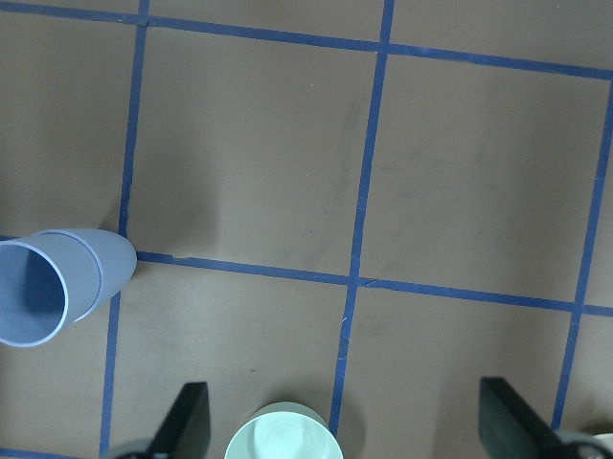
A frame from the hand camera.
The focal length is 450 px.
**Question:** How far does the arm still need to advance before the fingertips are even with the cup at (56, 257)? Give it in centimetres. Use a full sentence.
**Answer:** In the gripper's forward direction, the gap from the tips to the cup at (56, 257) measures 15.8 centimetres.

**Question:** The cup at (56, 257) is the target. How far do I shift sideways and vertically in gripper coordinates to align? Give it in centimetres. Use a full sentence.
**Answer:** The in-plane displacement from the gripper axis to the cup at (56, 257) amounts to 19.1 centimetres to the left and 2.0 centimetres up.

